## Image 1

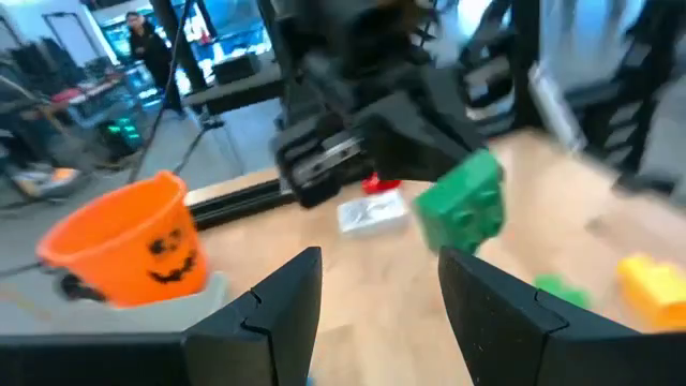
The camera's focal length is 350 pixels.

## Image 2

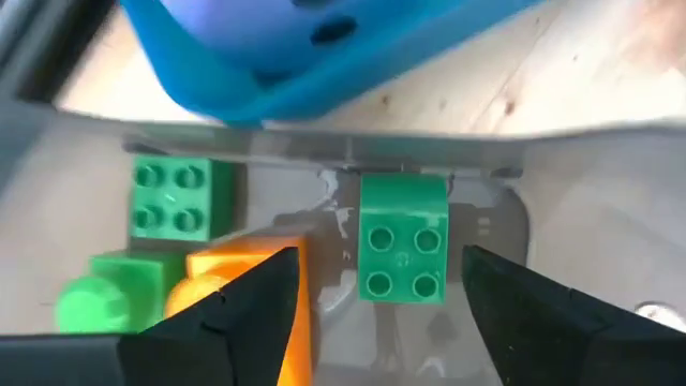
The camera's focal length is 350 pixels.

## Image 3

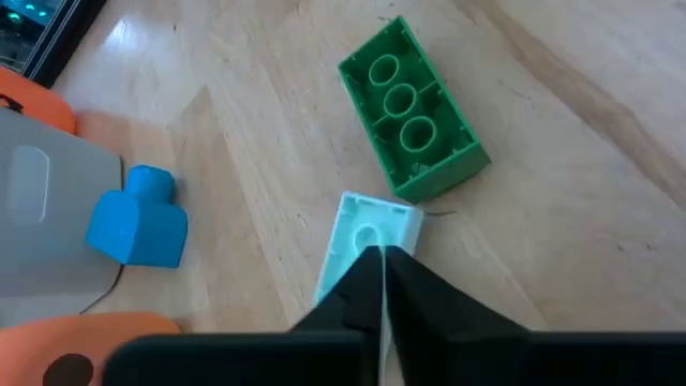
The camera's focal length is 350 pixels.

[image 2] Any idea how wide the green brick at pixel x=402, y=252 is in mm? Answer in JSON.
{"estimate_mm": 30}

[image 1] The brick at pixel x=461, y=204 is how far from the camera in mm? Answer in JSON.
{"estimate_mm": 151}

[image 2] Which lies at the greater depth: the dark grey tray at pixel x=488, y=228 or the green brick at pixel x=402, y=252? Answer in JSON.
{"estimate": "dark grey tray"}

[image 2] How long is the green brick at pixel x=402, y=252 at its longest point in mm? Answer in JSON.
{"estimate_mm": 47}

